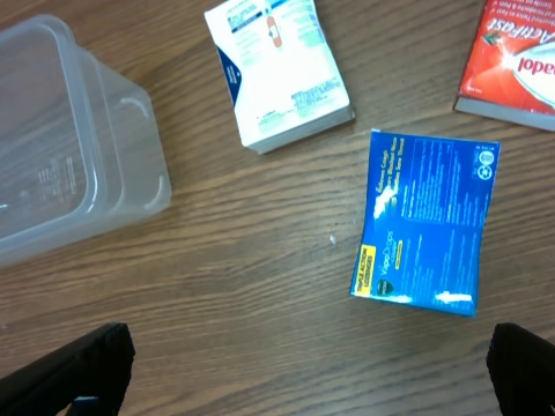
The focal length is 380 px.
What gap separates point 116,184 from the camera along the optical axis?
0.241 metres

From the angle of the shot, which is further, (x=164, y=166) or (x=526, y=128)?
(x=164, y=166)

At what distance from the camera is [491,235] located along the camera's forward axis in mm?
248

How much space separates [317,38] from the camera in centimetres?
24.8

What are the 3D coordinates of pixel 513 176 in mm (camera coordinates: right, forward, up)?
(163, 245, 22)

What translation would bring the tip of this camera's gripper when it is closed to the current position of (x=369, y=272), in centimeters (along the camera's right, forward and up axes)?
(5.3, 14.6, -0.7)

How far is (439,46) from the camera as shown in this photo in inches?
10.36

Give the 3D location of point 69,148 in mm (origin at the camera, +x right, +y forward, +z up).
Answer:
(-188, 354, 54)

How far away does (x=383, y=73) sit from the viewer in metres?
0.274

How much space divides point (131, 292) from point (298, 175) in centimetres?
17.7

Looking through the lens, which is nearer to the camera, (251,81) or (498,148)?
(498,148)

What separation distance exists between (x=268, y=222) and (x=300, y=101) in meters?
0.097

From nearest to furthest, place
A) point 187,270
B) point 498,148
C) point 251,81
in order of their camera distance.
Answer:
1. point 498,148
2. point 251,81
3. point 187,270

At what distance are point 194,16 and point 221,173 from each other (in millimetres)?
138

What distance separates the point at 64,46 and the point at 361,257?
22.3 centimetres

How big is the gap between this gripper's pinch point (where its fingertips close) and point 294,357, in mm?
208

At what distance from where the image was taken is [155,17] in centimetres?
33.5

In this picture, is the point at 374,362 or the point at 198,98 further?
the point at 198,98

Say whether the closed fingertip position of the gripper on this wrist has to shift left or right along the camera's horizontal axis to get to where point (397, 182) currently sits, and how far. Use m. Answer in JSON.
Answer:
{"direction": "right", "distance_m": 0.071}

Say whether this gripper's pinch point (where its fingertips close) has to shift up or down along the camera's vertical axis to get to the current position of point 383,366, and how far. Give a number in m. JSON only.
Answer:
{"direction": "down", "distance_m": 0.081}

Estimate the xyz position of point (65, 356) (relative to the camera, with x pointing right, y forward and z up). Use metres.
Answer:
(-0.041, 0.076, -0.029)

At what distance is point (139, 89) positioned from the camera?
31.2cm

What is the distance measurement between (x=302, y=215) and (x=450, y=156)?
11.4cm

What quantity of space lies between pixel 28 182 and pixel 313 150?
27.3 cm

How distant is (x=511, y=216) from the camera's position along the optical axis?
0.245 metres

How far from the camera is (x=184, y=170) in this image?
32.0cm

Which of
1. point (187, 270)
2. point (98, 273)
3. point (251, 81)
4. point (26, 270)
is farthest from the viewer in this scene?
point (26, 270)
